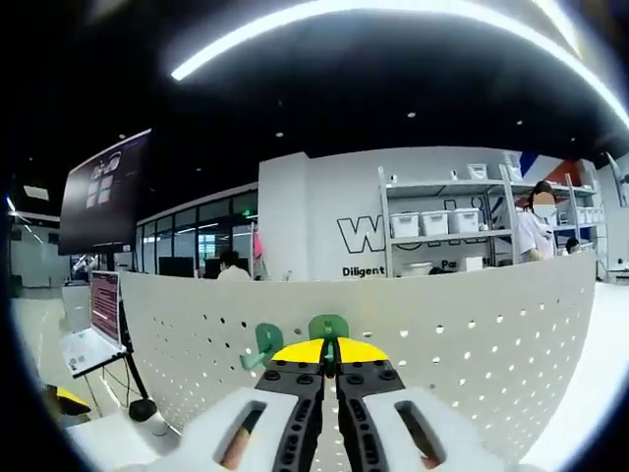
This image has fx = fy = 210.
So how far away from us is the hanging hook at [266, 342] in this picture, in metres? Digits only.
0.15
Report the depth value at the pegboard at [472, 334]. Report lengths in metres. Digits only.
0.11
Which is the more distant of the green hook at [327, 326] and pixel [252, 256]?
pixel [252, 256]
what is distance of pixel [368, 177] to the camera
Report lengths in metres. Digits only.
2.70
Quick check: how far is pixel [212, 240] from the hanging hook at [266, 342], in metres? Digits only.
4.27
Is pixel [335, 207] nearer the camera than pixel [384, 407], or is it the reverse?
pixel [384, 407]
